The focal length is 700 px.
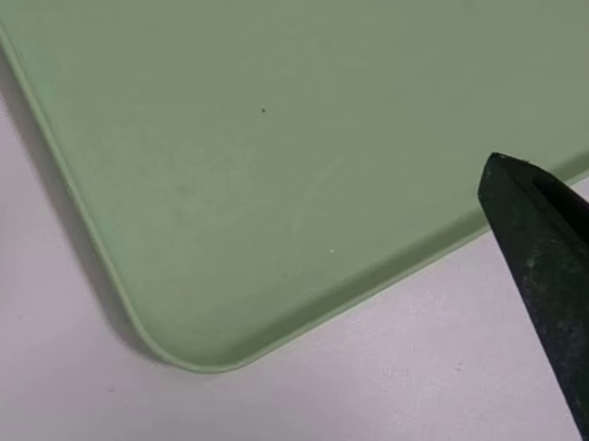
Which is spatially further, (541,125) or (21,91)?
(541,125)

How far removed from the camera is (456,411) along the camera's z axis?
0.32 m

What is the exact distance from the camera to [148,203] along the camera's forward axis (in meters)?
0.27

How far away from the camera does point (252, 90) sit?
292 millimetres

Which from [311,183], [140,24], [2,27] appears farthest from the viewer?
[311,183]

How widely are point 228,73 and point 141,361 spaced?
4.81 inches

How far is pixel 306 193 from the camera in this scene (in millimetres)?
298

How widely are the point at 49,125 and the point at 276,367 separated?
0.13 m

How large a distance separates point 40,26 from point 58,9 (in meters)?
0.01

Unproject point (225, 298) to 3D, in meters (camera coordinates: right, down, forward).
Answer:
(-0.029, 0.031, 0.281)

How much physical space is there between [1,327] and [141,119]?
0.10 metres

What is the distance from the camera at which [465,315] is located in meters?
0.32

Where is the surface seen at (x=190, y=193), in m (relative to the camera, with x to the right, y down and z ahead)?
(-0.042, -0.011, 0.279)

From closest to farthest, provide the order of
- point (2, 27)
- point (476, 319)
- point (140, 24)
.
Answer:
point (2, 27)
point (140, 24)
point (476, 319)

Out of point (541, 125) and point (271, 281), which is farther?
point (541, 125)

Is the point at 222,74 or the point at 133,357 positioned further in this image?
the point at 222,74

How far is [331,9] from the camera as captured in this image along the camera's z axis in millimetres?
309

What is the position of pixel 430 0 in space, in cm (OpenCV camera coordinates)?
(5.9, -9.9, 32.7)

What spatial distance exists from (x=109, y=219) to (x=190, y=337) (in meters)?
0.06

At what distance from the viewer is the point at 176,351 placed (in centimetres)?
27.2

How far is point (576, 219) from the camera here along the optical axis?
11.2 cm

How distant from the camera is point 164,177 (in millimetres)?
275

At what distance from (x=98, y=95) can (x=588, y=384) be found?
21.4cm
